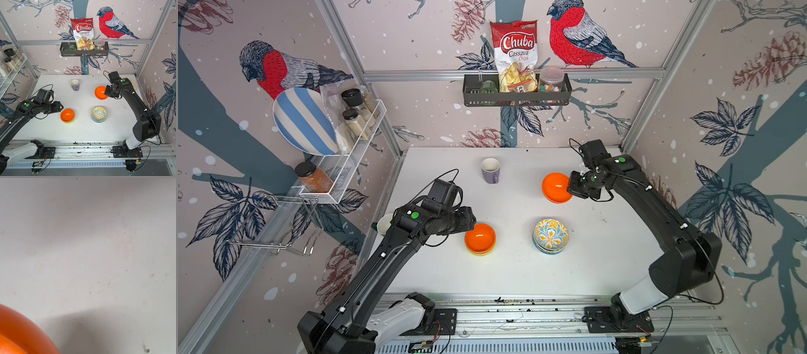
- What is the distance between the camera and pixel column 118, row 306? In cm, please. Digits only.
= 27.3
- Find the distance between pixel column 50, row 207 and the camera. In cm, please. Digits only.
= 29.6
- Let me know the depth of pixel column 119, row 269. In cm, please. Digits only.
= 27.5
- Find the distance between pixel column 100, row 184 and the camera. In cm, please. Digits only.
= 28.3
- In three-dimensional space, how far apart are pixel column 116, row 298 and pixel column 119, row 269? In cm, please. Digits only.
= 3.8
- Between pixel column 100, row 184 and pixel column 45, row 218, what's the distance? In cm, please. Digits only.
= 8.6
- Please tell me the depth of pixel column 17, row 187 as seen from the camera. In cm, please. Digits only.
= 30.6
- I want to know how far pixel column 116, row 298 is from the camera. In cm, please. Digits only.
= 27.4
